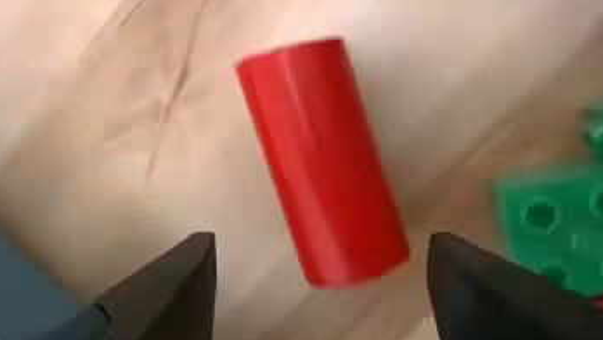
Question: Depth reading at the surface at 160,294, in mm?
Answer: 76mm

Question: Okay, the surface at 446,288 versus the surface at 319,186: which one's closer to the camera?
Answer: The surface at 446,288

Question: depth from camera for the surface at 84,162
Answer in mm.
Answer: 179mm

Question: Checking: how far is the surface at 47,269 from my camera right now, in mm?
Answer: 187mm

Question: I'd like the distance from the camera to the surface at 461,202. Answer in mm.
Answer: 166mm

